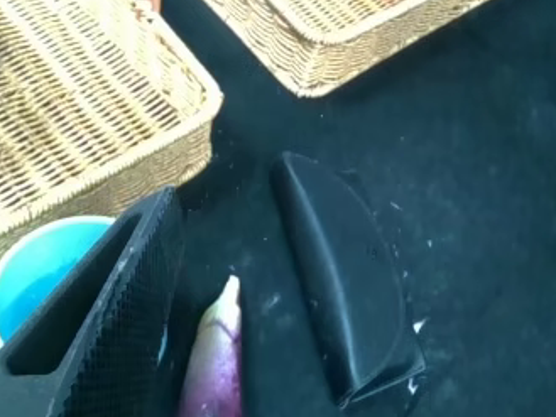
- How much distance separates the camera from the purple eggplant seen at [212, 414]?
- The depth is 29.9 cm.
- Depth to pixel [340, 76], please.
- The camera is 46.9 cm from pixel [340, 76].
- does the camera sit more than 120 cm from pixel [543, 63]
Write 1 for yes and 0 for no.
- 0
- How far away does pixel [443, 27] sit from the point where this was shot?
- 54.1 cm or so.
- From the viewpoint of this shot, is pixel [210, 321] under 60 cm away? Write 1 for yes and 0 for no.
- 1
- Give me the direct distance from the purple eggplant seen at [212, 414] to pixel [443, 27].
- About 43.3 cm.
